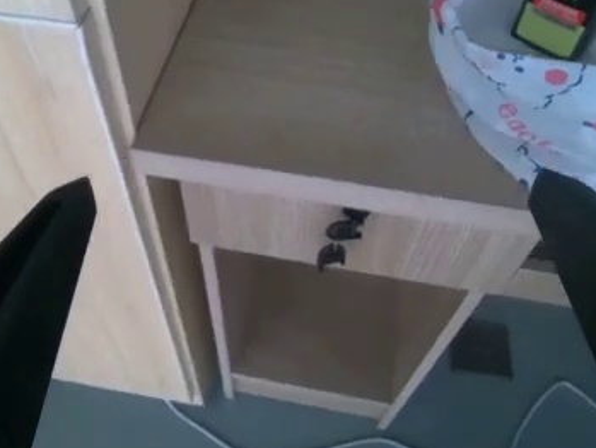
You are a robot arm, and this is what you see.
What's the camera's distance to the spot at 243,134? The depth of the spot at 243,134 is 43.3 cm.
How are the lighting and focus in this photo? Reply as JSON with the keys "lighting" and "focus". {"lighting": "dim", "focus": "slightly soft"}
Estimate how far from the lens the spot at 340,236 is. The range from the camera to the spot at 340,236 is 45.6 cm.
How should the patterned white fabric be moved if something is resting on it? Lift off whatever is resting on it first, then grip a loose fold and pull gently.
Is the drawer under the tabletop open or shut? Shut
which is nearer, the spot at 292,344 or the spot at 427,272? Depth-wise, of the spot at 292,344 and the spot at 427,272, the nearer is the spot at 427,272.
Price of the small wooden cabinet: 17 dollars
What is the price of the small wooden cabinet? The small wooden cabinet costs 17 dollars.
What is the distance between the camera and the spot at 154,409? The estimated depth of the spot at 154,409 from the camera is 98.6 cm.
